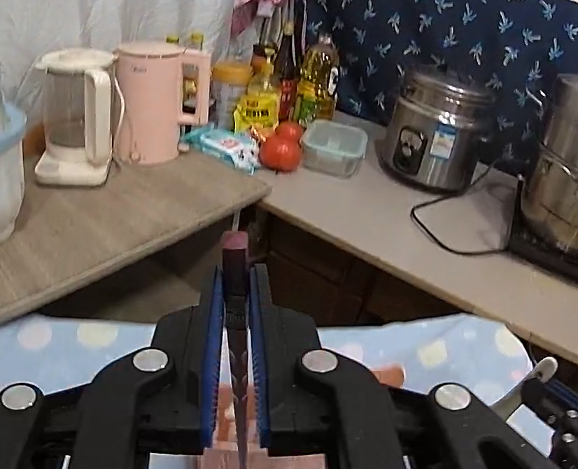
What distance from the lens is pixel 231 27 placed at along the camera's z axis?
1.11 metres

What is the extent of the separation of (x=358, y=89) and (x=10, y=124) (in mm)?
1090

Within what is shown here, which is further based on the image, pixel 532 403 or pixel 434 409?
pixel 532 403

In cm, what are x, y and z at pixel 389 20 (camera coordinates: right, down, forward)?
(31.1, -61.0, 112.6)

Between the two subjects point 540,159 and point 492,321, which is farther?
point 540,159

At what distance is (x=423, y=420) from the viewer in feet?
0.24

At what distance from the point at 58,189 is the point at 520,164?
1.19 m

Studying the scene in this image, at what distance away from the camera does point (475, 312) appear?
26.36 inches

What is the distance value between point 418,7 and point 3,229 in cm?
114.2

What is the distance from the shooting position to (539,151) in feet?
2.49

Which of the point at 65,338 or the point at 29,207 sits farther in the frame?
the point at 29,207

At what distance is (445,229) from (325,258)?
274 mm

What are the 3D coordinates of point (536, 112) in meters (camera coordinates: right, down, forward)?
(0.692, -0.300, 1.013)

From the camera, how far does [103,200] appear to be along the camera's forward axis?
2.274ft

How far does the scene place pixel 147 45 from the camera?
2.518 ft

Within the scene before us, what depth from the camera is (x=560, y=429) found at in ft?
0.59

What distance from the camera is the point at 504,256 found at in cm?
80.7
